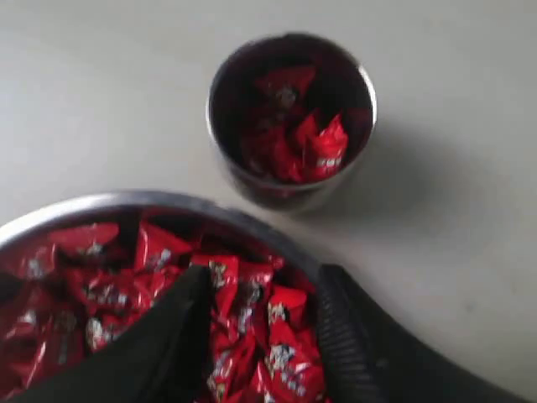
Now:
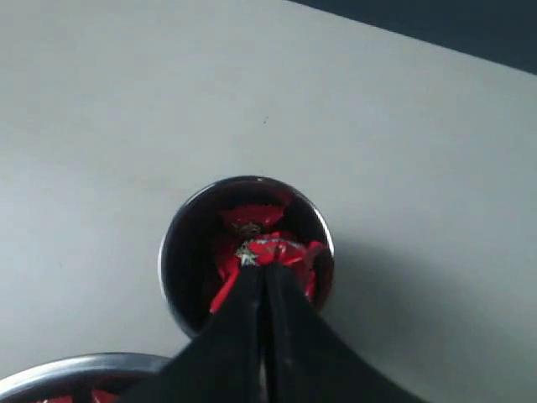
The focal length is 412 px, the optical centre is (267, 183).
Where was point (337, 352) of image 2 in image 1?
on the gripper
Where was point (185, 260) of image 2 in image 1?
[227, 110]
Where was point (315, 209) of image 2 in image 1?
[363, 71]
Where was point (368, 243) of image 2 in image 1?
[396, 122]
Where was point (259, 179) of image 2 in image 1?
[306, 33]
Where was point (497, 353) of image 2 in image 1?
[502, 229]
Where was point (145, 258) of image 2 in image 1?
[177, 118]
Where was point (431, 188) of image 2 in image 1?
[467, 72]
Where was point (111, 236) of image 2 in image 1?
[143, 94]
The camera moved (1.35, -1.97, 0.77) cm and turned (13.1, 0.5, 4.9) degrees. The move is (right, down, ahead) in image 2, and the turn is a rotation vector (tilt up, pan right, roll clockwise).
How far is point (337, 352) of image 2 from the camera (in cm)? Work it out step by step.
Match in image 1: it moves with the camera, so can't triangulate
Depth ~ 7.4 cm
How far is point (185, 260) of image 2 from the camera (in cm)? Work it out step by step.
Match in image 1: (227, 110)
Lens distortion: small
With the camera's turn undone = (227, 110) rotated by (-13.1, -0.5, -4.9) degrees = (222, 209)
Shift in y = 209 - 260 = -51 px
Pixels from centre = 209 - 183 = 26 px
Depth = (focal length * move down - pixels from centre * move ahead) / shift = (412 * (-1.97) - 26 * 0.77) / (-51) = (-811.64 - 20.02) / (-51) = -831.66 / (-51) = 16.3 cm
